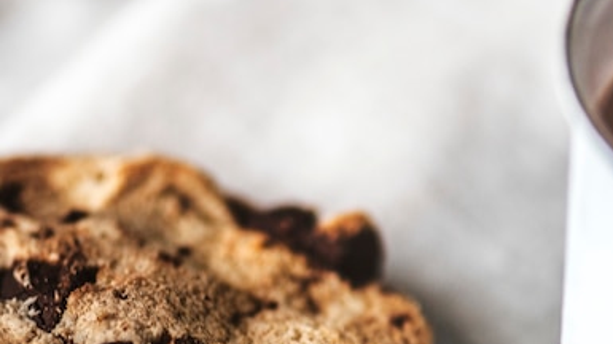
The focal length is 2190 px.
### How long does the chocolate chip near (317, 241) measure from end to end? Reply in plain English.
2.2cm end to end.

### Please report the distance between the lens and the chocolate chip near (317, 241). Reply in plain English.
Depth: 29.0cm.

